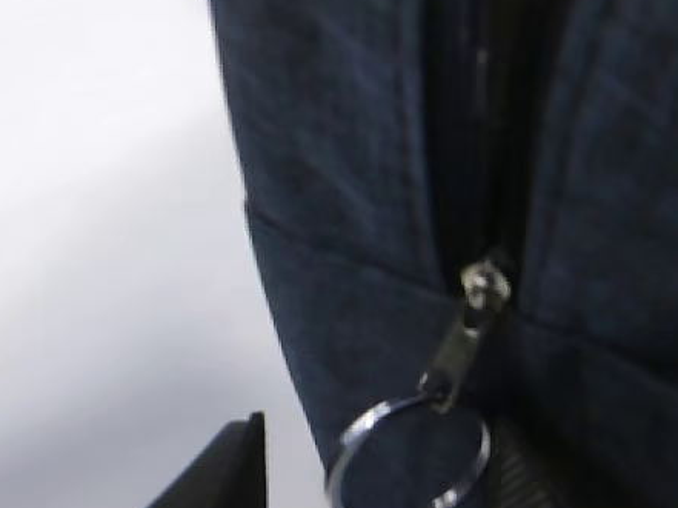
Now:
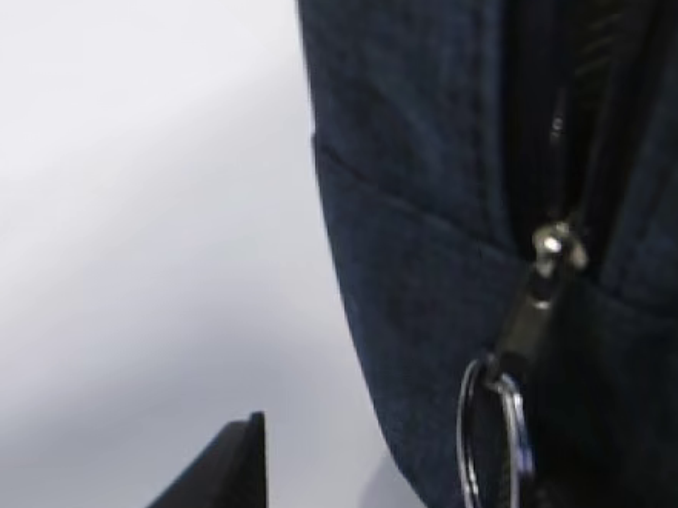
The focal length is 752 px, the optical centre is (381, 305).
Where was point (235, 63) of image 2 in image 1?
[194, 107]
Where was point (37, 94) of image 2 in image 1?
[0, 139]
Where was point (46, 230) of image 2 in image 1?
[13, 272]
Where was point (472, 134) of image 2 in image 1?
[402, 204]
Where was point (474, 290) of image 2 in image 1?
[411, 330]
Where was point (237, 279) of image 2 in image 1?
[201, 315]
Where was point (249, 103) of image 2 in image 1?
[208, 146]
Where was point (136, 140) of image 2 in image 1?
[99, 183]
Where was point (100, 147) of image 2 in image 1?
[64, 190]
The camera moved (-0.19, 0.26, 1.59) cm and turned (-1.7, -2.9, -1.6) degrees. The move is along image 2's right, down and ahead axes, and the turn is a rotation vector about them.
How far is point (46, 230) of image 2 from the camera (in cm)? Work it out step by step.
In image 1: (13, 272)
Lens distortion: small
With the camera's turn undone = (13, 272) rotated by (1.7, 2.9, 1.6) degrees = (60, 241)
Parallax in x = 60 - 46 = 14 px
Pixels from centre = 60 - 381 = -321 px
Depth = (focal length · move right - pixels from centre · move ahead) / parallax = (752 · (-0.19) - (-321) · 1.59) / 14 = (-142.88 - (-510.39)) / 14 = 367.51 / 14 = 26.3 cm
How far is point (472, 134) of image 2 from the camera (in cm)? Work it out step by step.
In image 1: (402, 204)
Lens distortion: small
With the camera's turn undone = (402, 204) rotated by (1.7, 2.9, 1.6) degrees = (444, 182)
Parallax in y = 182 - 134 = 48 px
Pixels from centre = 182 - 305 = -123 px
Depth = (focal length · move down - pixels from centre · move ahead) / parallax = (752 · 0.26 - (-123) · 1.59) / 48 = (195.52 - (-195.57)) / 48 = 391.09 / 48 = 8.1 cm
